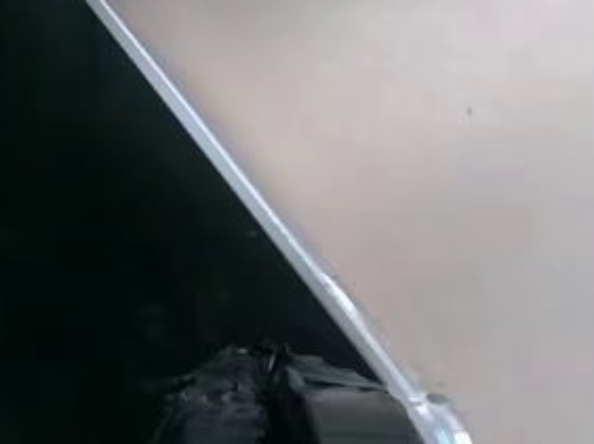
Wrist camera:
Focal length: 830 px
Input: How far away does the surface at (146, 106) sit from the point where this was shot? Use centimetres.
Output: 12.9cm
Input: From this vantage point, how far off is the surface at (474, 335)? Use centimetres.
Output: 11.6cm
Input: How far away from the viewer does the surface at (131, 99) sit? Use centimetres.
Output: 12.9cm
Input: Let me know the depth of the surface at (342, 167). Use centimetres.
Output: 12.8cm
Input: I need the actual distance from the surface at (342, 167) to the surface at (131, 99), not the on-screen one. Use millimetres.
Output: 34mm
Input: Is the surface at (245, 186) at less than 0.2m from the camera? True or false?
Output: true
